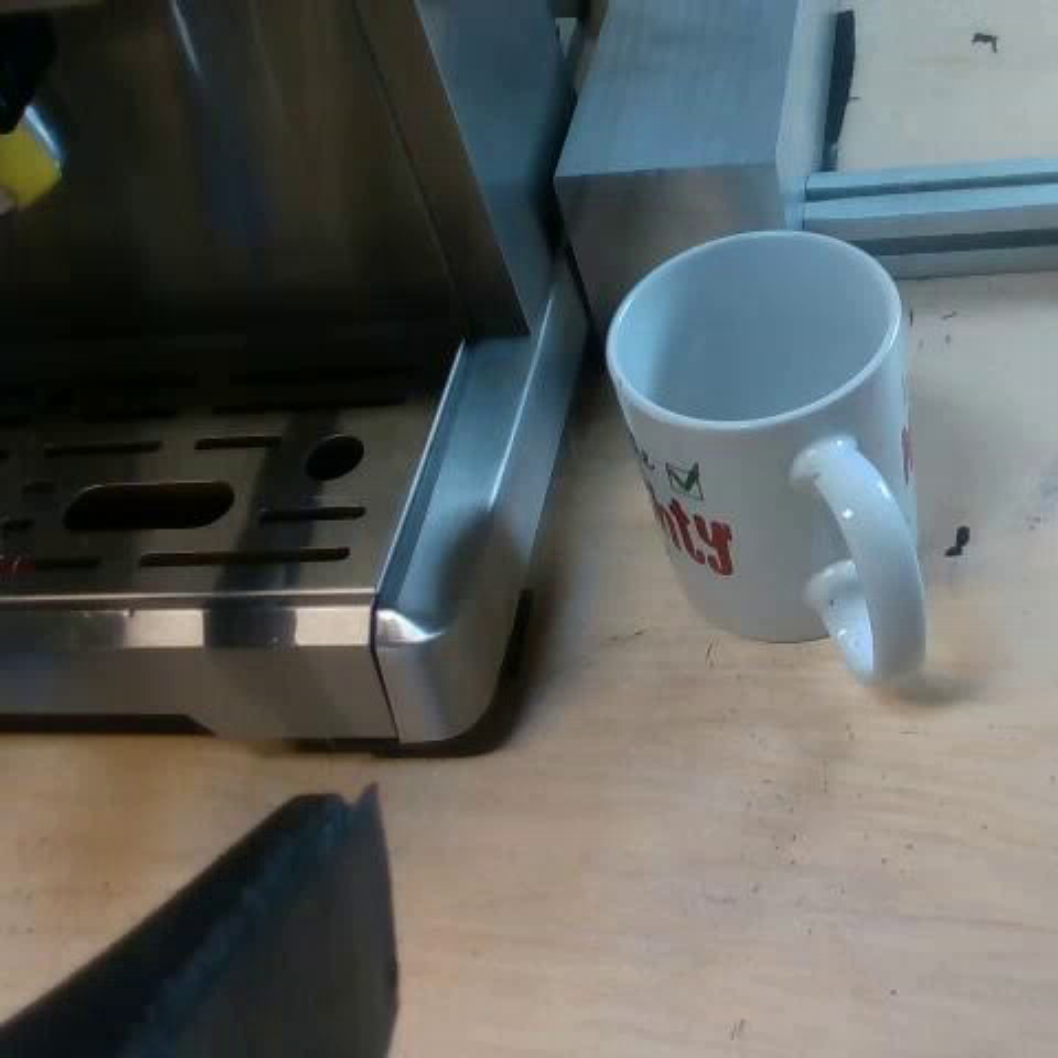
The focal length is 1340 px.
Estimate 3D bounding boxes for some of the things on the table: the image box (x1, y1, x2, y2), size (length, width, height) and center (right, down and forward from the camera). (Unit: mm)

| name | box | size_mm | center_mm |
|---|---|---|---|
| white mug | [606, 231, 926, 683] | [115, 80, 93] | [71, -10, 382] |

